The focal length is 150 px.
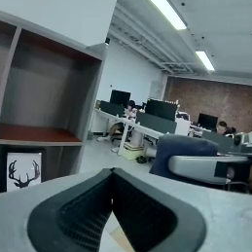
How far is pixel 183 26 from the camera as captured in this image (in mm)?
1852

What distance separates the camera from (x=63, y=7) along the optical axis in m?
0.382

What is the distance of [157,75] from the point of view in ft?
17.014

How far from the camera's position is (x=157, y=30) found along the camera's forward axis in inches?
113.03

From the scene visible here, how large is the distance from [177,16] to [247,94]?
4.071 metres

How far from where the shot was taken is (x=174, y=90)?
5.647 metres

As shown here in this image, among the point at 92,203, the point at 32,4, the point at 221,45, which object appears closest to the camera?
the point at 92,203

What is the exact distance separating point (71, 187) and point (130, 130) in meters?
3.362

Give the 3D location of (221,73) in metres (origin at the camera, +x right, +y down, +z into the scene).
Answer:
(3.331, -1.682, 4.402)

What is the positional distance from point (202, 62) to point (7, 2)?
4891mm

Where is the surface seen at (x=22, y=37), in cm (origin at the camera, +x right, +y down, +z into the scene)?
(-28.9, -23.5, 30.0)

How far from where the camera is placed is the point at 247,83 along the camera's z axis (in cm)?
395.1

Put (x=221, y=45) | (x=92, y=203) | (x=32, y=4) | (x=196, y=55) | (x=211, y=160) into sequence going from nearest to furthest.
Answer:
(x=92, y=203), (x=211, y=160), (x=32, y=4), (x=221, y=45), (x=196, y=55)

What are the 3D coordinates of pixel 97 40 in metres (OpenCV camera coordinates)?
(-0.115, -0.350, 0.529)

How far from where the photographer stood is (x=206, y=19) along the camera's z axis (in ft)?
6.777

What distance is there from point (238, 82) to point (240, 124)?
1401 millimetres

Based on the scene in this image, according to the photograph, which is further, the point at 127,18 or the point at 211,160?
the point at 127,18

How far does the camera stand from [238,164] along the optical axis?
16.4 cm

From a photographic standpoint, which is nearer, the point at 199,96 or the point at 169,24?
the point at 169,24

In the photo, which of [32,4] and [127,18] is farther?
[127,18]

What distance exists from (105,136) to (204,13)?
371.9 cm

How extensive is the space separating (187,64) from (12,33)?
16.949 feet

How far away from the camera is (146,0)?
190.9 centimetres
